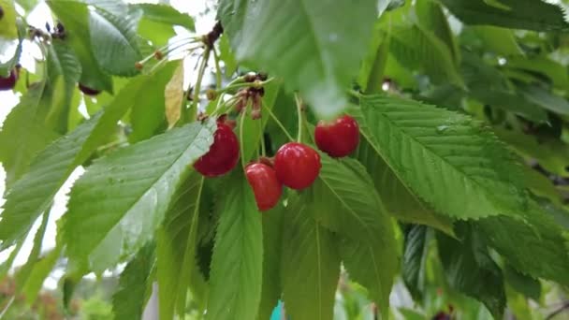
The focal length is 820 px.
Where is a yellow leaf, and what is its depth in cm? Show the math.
Position in the image: (174, 96)
Endpoints: (170, 127), (181, 60)
Apparent size = √((181 - 170)² + (127 - 60)²) = 68 px
True size ≈ 3.1 cm
Distance from the camera = focal length × true size / apparent size = 820 × 3.1 / 68 = 37.4 cm
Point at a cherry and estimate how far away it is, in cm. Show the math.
Position in the image: (220, 153)
Endpoints: (208, 176), (231, 129)
Apparent size = √((231 - 208)² + (176 - 129)²) = 52 px
True size ≈ 2.2 cm
Distance from the camera = focal length × true size / apparent size = 820 × 2.2 / 52 = 34.7 cm
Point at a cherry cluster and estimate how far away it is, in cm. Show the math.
Position in the image: (285, 160)
Endpoints: (197, 171), (357, 145)
Apparent size = √((357 - 197)² + (171 - 145)²) = 162 px
True size ≈ 6.8 cm
Distance from the camera = focal length × true size / apparent size = 820 × 6.8 / 162 = 34.4 cm
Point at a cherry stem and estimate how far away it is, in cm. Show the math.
Position in the image: (199, 83)
Endpoints: (191, 119), (207, 48)
Apparent size = √((207 - 191)² + (119 - 48)²) = 73 px
True size ≈ 3.3 cm
Distance from the camera = focal length × true size / apparent size = 820 × 3.3 / 73 = 37.1 cm
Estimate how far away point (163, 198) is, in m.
0.291
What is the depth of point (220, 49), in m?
0.434
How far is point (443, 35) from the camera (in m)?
0.474
